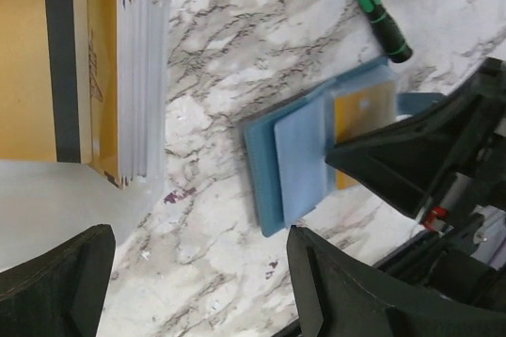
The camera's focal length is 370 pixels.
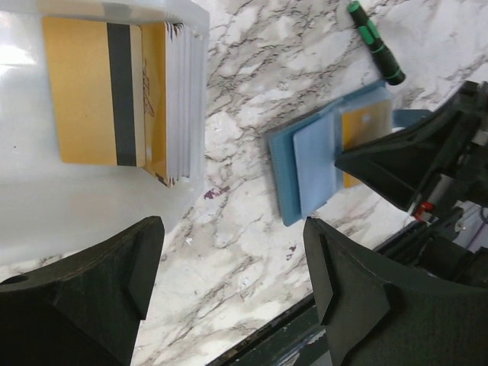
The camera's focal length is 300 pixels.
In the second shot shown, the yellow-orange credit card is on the left.
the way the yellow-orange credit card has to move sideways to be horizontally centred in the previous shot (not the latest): right.
